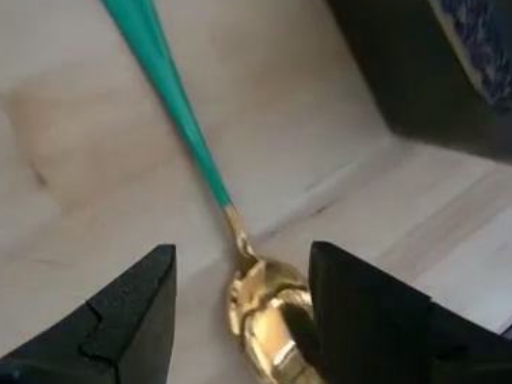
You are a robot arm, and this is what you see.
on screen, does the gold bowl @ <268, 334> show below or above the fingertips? Below.
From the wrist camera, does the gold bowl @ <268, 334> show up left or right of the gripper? Right.
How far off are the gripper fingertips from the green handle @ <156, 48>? Roughly 3.5 in.
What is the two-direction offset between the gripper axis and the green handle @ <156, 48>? 1.1 in left, 1.7 in up.
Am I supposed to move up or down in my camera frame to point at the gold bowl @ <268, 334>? Down.
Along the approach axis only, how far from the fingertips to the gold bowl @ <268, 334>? Roughly 2.1 in.
